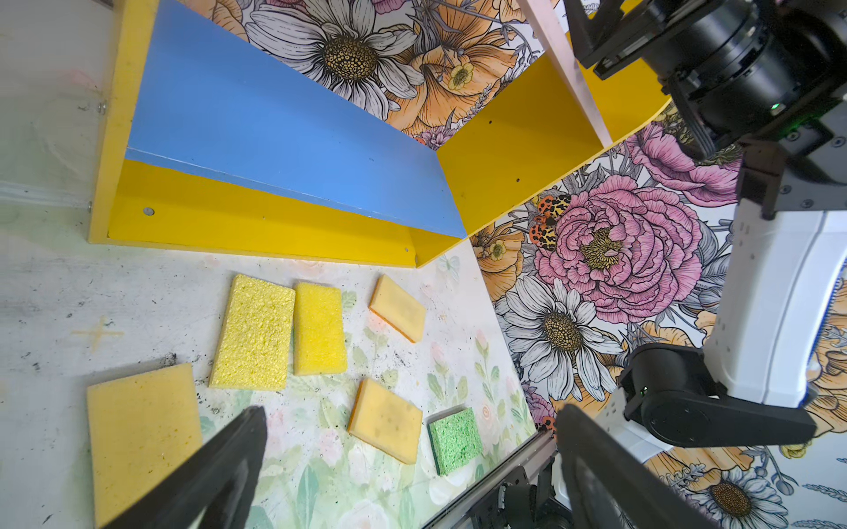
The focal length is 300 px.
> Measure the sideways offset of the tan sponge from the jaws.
22.3 cm to the left
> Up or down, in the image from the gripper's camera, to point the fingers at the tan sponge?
down
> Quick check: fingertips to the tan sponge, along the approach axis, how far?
about 10.0 cm
